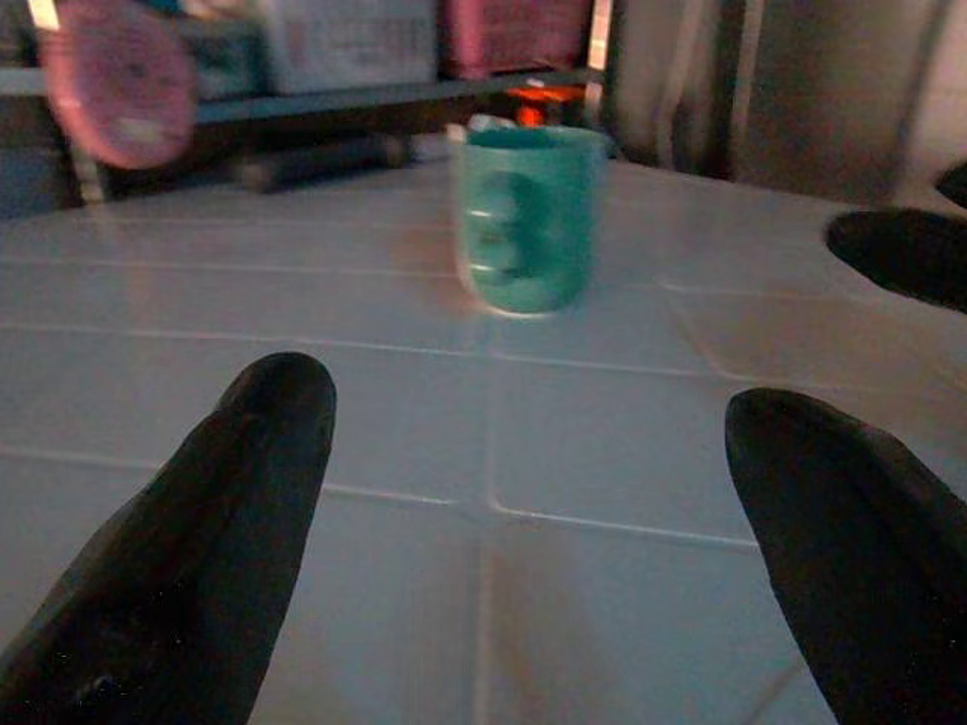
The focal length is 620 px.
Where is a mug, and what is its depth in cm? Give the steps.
Location: (525, 218)
Endpoints: (457, 211), (595, 226)
Apparent size = √((595 − 457)² + (226 − 211)²) = 139 px
True size ≈ 7.1 cm
Depth = focal length × true size / apparent size = 620 × 7.1 / 139 = 31.7 cm
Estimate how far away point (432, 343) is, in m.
0.310
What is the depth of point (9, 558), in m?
0.195
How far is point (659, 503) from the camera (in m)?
0.202
